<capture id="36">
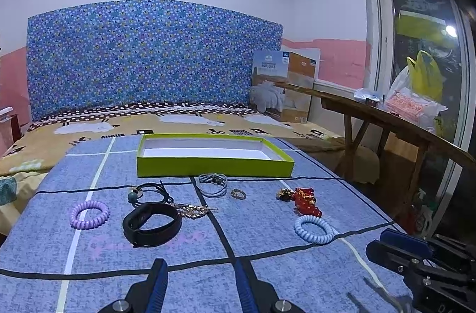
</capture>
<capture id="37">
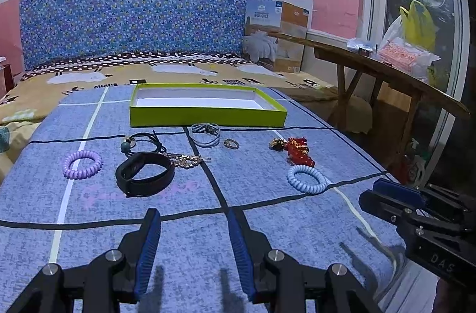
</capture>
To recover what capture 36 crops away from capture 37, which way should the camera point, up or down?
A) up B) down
B
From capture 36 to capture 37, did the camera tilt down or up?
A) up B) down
B
